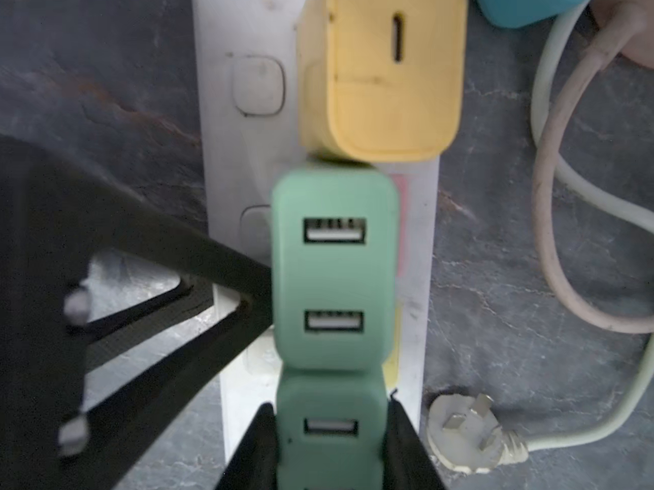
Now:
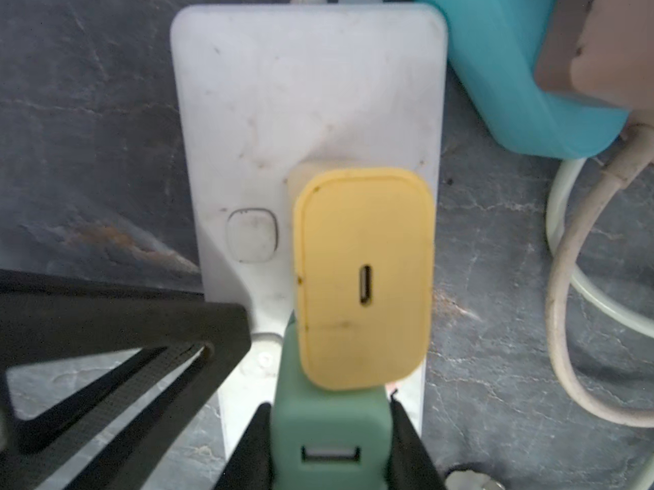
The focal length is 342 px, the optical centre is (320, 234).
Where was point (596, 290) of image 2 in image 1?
[584, 179]
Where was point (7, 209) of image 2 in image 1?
out of view
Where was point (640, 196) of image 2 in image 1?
[628, 95]
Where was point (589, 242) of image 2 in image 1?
[579, 137]
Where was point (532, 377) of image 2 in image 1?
[524, 287]
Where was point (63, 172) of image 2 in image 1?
[40, 7]
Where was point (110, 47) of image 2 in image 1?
out of view
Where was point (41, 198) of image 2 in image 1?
[13, 36]
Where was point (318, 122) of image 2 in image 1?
out of view
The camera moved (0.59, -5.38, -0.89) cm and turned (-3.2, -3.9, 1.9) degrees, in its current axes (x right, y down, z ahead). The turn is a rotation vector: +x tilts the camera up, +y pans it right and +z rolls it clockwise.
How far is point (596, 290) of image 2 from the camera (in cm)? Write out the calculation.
Same point in image 1: (584, 179)
Lens distortion: small
With the camera's turn undone = (584, 179) rotated by (3.2, 3.9, -1.9) degrees = (624, 146)
Disparity in y = 146 - 290 = -144 px
Pixels from centre = 146 - 234 = -88 px
Depth = (focal length * move down - pixels from centre * move ahead) / disparity = (342 * (-5.38) - (-88) * (-0.89)) / (-144) = (-1839.96 - 78.32) / (-144) = -1918.28 / (-144) = 13.3 cm
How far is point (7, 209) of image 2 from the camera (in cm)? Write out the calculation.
Same point in image 1: out of view, so can't triangulate
Estimated depth ≈ 12.9 cm
